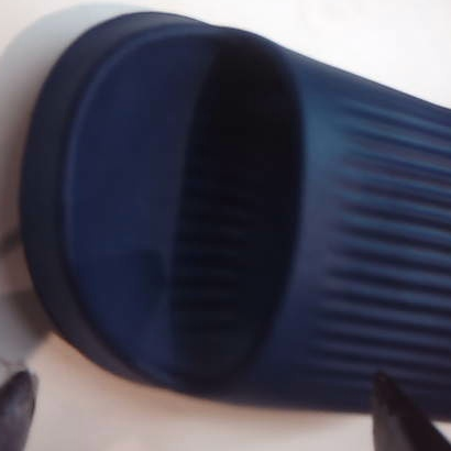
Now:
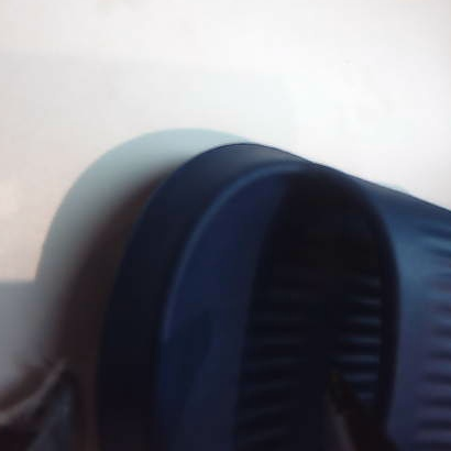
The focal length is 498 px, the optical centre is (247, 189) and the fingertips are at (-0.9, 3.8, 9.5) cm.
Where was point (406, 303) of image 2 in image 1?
[313, 170]
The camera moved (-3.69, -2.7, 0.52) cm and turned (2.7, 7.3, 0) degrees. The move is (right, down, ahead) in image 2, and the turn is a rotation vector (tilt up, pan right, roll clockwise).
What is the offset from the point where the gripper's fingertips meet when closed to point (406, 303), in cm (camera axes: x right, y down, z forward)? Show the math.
Same point in image 1: (313, 170)
Lens distortion: small
Corrected for the turn = (313, 170) rotated by (-2.7, -7.3, 0) degrees = (249, 194)
Parallax in x = 249 - 406 = -157 px
Pixels from centre = 249 - 247 = 2 px
Depth = (focal length · move right - pixels from centre · move ahead) / parallax = (498 · (-3.69) - 2 · 0.52) / (-157) = (-1837.62 - 1.04) / (-157) = -1838.66 / (-157) = 11.7 cm
Right of the camera = (x - centre x) · depth / focal length = (406 - 247) · 11.7 / 498 = 3.7 cm
Down from the camera = (y - centre y) · depth / focal length = (303 - 189) · 11.7 / 498 = 2.7 cm
From the fingertips = (right, down, depth) - fingertips = (3.7, 2.7, 11.7) - (-0.9, 3.8, 9.5) = (4.6, -1.1, 2.2) cm
Between the fingers? no
